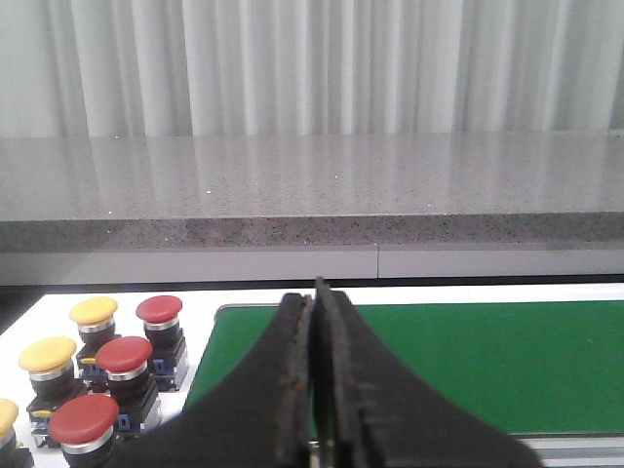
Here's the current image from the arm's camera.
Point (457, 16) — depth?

0.950 m.

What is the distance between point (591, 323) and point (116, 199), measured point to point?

0.558 m.

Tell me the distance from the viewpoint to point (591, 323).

0.381 m.

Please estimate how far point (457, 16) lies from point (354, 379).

1.006 m.

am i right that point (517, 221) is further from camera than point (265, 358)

Yes.

